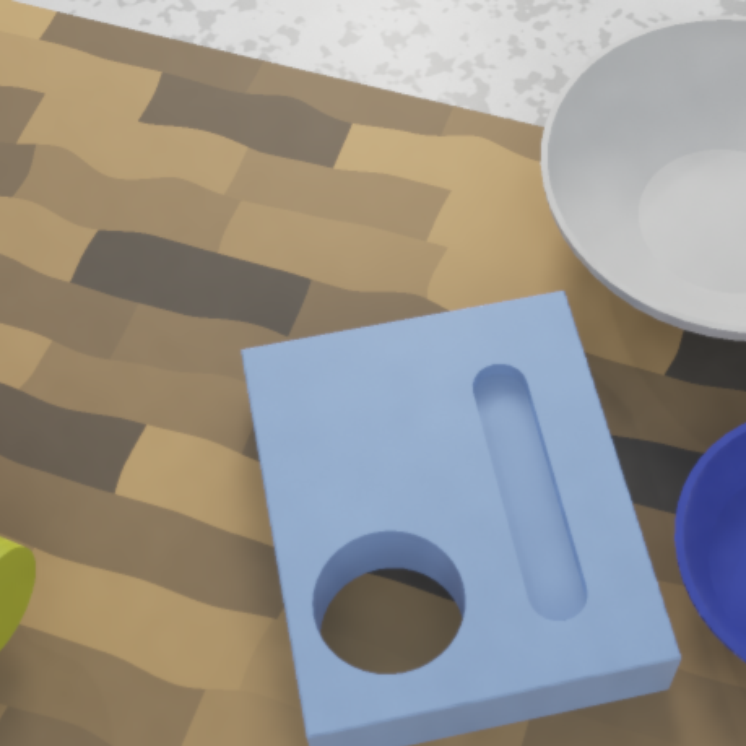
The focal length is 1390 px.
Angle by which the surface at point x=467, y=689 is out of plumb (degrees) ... 90
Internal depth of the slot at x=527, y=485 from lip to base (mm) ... 5
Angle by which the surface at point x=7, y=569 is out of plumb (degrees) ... 0
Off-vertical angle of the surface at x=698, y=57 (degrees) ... 41
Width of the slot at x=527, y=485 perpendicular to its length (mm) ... 14
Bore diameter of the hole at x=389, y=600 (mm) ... 37
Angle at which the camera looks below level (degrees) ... 59
